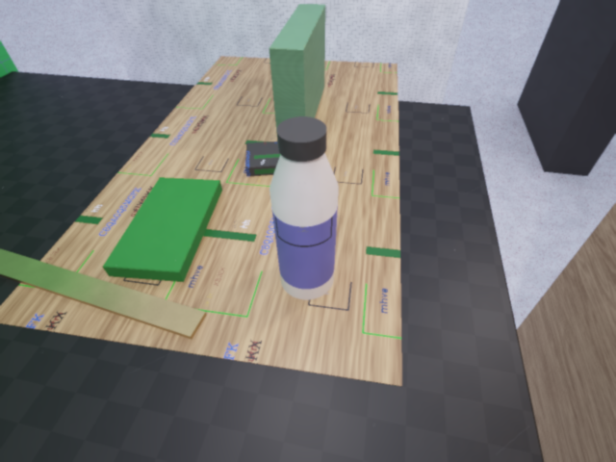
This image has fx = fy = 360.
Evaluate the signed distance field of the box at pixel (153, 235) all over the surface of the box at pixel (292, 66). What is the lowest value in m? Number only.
0.110

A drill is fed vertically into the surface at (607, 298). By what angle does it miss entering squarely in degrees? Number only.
90

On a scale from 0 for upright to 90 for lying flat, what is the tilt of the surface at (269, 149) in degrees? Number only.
90

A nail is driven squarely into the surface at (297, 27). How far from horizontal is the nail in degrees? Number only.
90

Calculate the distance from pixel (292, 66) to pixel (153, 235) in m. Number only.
0.231

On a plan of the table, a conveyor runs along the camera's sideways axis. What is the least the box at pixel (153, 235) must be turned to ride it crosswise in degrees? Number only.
7

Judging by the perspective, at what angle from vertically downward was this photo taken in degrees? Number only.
44

